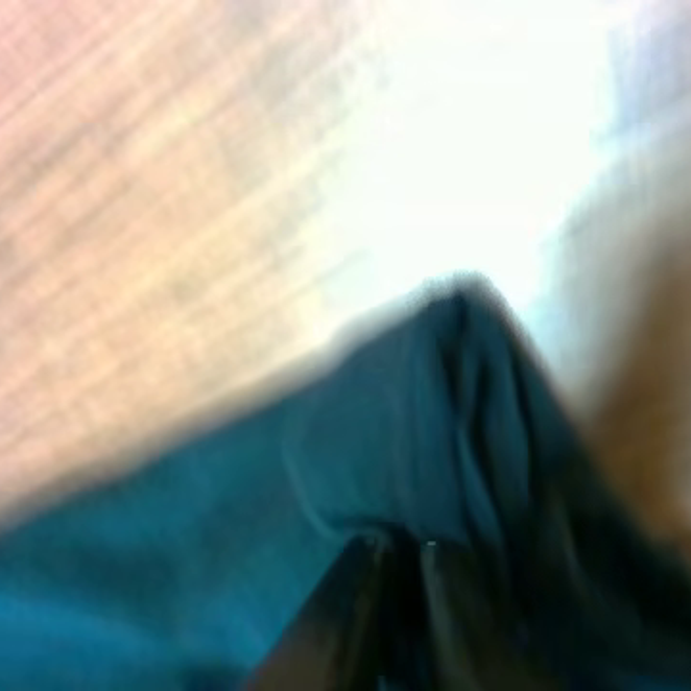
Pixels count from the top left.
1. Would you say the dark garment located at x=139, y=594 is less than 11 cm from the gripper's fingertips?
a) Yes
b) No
a
